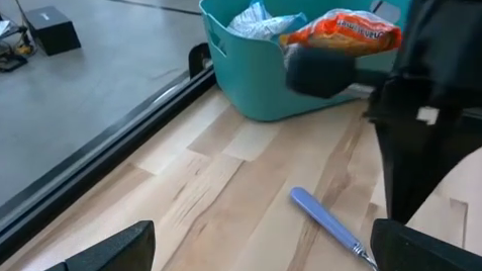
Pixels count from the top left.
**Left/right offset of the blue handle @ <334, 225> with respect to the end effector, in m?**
Around 0.083m right.

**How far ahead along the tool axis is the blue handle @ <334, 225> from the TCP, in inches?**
Approx. 6.8in.

